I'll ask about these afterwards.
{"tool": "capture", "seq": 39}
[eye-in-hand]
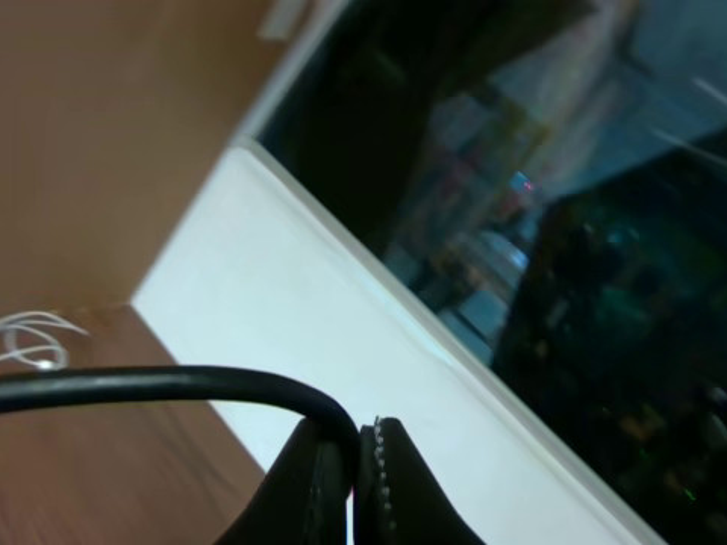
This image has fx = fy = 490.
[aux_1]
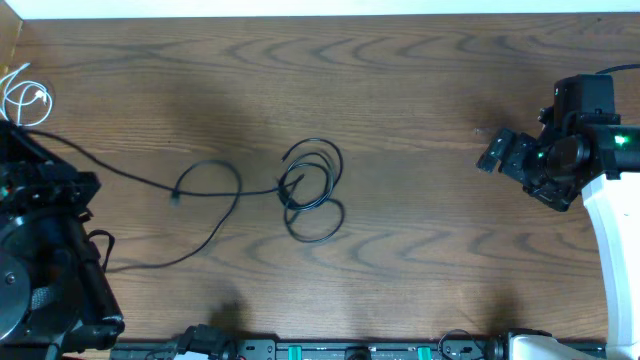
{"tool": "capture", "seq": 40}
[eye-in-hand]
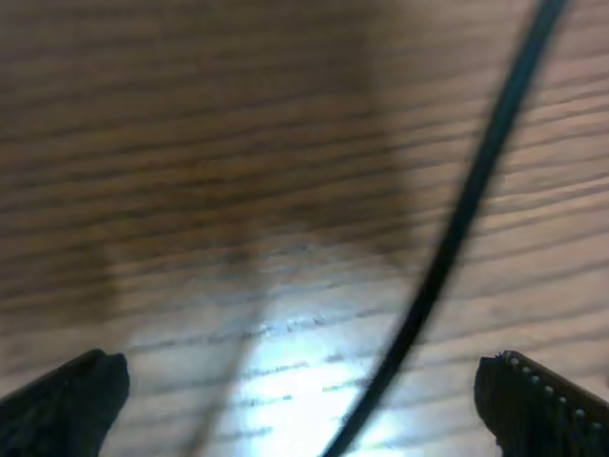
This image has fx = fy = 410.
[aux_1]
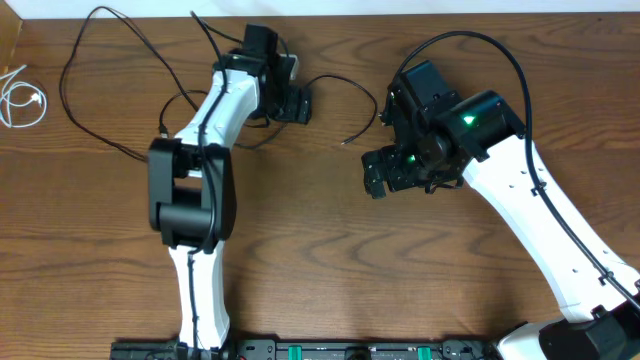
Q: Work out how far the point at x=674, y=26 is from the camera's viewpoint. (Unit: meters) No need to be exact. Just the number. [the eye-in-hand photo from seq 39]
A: 0.89
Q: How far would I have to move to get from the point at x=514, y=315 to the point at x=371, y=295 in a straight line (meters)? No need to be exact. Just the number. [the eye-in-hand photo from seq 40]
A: 0.05
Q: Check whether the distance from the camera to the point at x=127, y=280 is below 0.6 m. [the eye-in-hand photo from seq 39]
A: no
